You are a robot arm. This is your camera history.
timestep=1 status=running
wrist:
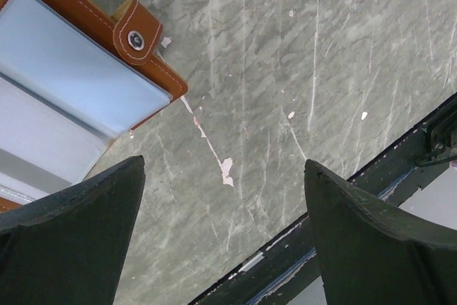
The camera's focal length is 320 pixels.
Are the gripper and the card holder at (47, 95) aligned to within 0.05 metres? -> No.
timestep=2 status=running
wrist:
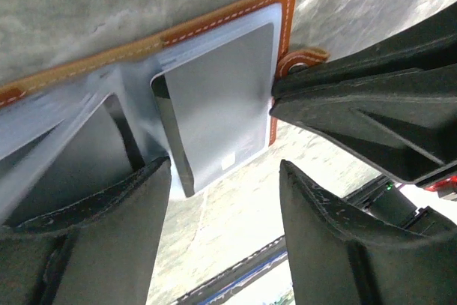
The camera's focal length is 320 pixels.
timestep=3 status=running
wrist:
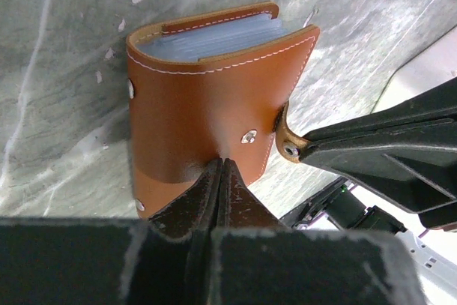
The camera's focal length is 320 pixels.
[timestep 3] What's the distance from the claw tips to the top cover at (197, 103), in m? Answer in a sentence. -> Distance is 0.050 metres.
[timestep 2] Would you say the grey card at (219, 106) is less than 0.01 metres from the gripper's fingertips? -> No.
